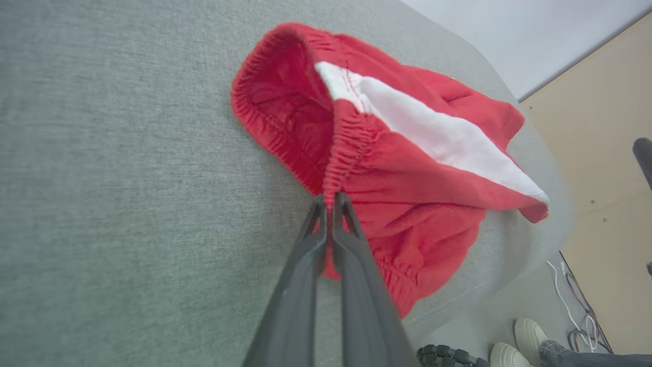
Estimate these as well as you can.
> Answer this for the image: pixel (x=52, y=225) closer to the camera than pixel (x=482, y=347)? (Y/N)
Y
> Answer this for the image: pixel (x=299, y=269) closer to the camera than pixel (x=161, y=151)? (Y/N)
Y
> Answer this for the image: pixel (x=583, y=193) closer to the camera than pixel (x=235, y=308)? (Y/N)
N
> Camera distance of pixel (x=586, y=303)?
41.9 in
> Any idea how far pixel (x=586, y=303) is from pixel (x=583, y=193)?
20.3 in
